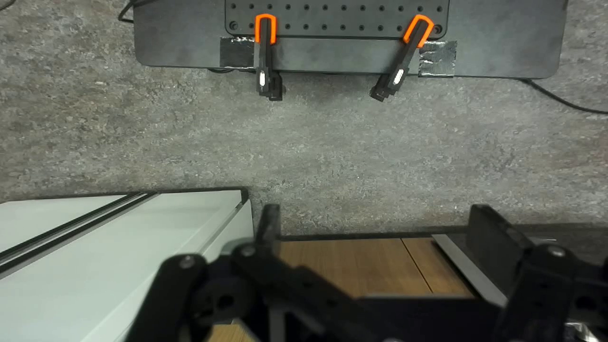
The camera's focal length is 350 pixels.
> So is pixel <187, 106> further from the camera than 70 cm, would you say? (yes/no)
yes
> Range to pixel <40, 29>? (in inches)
Roughly 50.3 in.
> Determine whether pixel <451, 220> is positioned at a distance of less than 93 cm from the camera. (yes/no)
no
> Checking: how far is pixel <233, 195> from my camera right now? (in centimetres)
About 114.0 cm.
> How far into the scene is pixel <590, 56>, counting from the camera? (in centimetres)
The camera is 113.9 cm from pixel <590, 56>.
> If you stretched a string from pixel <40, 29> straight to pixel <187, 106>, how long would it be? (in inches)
approx 24.0 in
